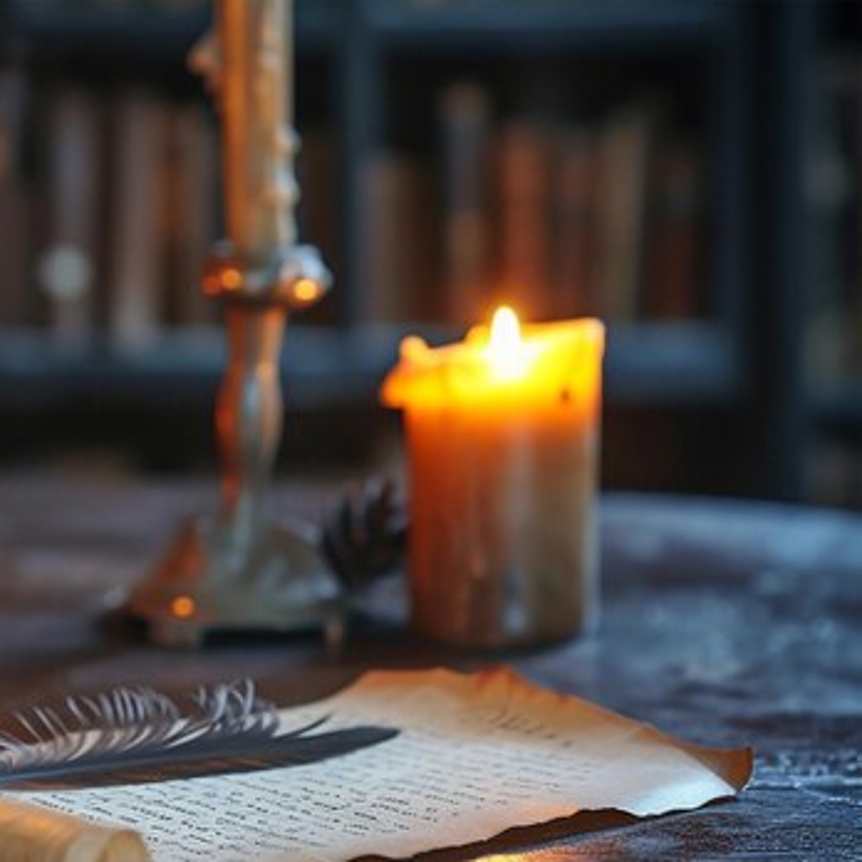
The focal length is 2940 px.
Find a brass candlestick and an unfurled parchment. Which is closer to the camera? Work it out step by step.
Brass candlestick: at (246, 533), depth ≈ 109.1 cm
Unfurled parchment: at (258, 811), depth ≈ 80.4 cm
Comparison: 80.4 < 109.1
Closer to the camera: unfurled parchment
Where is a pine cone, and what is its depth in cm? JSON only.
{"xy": [367, 533], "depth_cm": 110.4}
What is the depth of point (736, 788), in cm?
84.2
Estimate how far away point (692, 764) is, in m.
0.852
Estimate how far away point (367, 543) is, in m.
1.105
